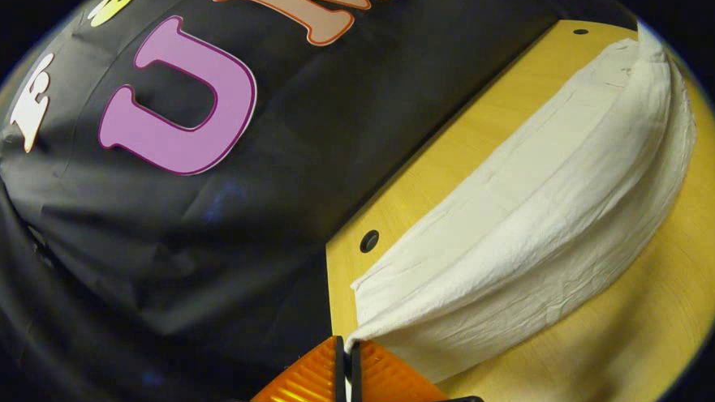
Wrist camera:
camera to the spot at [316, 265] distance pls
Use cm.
62.0 centimetres

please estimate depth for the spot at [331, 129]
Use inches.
18.7 inches

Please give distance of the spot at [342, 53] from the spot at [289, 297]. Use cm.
64.9 centimetres

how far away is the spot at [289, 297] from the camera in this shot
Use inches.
24.3 inches

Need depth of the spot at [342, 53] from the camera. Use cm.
40.9 centimetres

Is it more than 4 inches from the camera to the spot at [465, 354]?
yes

